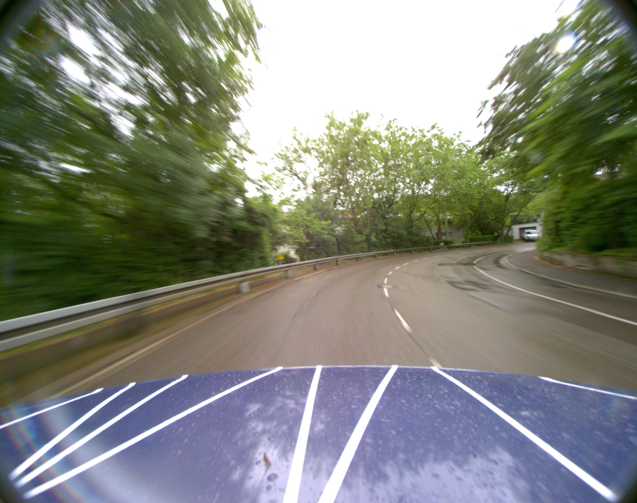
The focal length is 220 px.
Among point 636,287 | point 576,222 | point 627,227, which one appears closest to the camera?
point 636,287

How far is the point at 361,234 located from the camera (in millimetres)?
26846

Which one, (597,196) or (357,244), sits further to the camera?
(357,244)

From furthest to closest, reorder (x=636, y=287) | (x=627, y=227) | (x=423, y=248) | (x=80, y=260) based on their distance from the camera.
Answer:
(x=423, y=248) > (x=627, y=227) > (x=636, y=287) > (x=80, y=260)

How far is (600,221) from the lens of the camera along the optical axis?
9314 millimetres

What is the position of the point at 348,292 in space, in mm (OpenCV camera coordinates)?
(1061, 1455, 8379)

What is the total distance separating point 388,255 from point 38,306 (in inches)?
1144

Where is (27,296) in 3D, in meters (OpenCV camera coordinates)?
(-5.99, 0.87, 4.59)

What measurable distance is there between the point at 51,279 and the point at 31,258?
0.61m

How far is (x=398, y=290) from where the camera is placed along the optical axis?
8614mm

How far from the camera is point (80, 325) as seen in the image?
3108 mm

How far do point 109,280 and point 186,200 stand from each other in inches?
153

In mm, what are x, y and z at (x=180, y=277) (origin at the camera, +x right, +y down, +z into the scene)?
(-5757, 973, 9214)

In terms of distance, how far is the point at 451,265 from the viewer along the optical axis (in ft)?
52.4

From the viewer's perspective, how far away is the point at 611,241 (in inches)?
337

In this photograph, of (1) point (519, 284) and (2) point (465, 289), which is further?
(1) point (519, 284)

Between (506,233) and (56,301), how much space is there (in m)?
59.8

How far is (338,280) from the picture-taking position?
38.6 feet

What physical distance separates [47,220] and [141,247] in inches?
128

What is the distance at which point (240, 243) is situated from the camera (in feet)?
42.3

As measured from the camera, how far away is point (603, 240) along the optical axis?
8.95 m

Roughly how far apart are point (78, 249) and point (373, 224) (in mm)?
28480

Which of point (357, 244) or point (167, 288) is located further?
point (357, 244)
